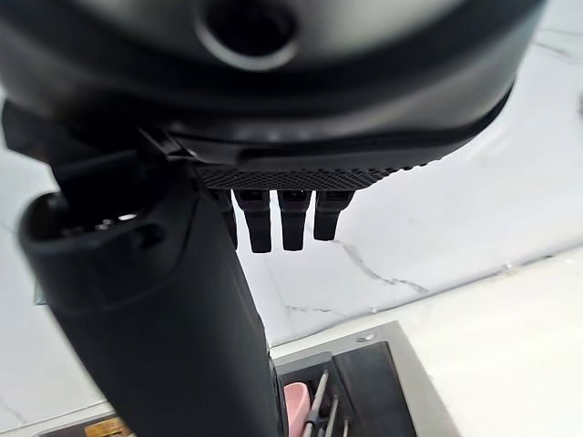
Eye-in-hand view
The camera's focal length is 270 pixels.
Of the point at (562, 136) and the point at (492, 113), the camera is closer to the point at (492, 113).
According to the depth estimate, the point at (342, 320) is 0.49 m from the camera.
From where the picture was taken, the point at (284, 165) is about 0.07 m away.
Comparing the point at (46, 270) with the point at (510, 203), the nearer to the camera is the point at (46, 270).
